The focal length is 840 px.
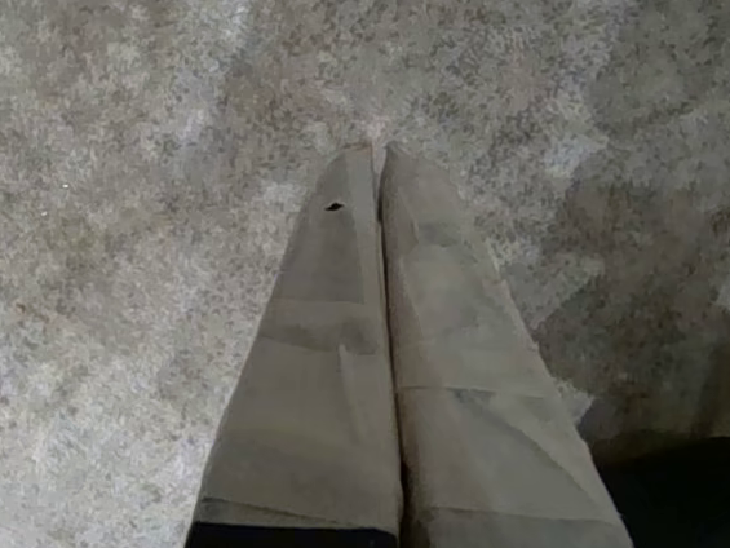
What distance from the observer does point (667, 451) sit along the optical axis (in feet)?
1.77

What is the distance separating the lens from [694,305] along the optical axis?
19.85 inches

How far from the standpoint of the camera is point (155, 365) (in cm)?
50.6

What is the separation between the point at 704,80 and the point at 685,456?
0.22 m

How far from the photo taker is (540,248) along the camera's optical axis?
485 mm

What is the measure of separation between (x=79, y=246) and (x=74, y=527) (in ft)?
0.67

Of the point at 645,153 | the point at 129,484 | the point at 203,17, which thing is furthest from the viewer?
the point at 129,484

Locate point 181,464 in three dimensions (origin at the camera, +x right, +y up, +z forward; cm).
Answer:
(-11.9, -12.2, 53.6)

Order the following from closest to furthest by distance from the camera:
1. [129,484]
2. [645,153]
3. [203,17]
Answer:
[203,17], [645,153], [129,484]

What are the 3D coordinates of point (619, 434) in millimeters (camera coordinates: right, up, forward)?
(156, -99, 539)

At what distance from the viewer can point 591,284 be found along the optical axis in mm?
496

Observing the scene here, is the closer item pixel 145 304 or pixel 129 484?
pixel 145 304

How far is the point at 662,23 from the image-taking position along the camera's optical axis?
436 mm

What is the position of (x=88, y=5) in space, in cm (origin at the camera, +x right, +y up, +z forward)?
(-14.6, 14.1, 41.8)

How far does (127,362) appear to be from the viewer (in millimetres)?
505

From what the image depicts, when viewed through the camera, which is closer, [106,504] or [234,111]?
[234,111]

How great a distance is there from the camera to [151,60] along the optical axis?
0.43 m

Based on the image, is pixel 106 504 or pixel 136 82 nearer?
pixel 136 82

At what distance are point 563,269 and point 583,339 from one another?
0.158 ft

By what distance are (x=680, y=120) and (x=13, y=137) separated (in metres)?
0.36

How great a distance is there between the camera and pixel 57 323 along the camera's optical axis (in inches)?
19.38

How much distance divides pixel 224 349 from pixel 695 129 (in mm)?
295

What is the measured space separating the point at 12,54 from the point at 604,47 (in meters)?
0.32
